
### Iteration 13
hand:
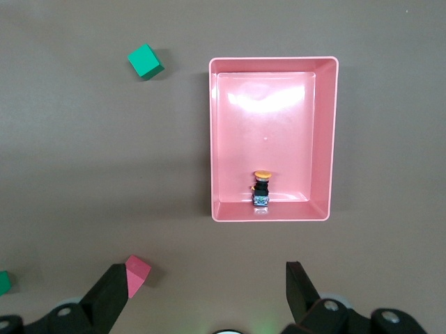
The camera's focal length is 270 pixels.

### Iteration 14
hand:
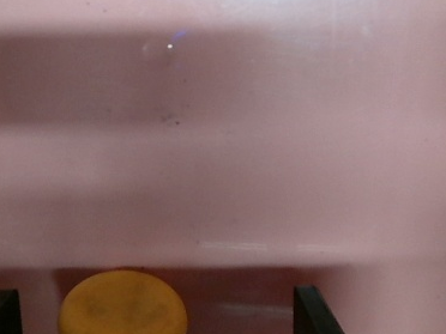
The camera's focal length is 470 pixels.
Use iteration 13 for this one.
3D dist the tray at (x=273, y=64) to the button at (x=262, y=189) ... 26.6 cm
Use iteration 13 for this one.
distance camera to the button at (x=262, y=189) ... 61.3 cm
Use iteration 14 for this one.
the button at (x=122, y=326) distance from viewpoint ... 14.0 cm
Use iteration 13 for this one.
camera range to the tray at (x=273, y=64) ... 53.3 cm
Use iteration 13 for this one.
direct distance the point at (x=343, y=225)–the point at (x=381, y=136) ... 22.7 cm
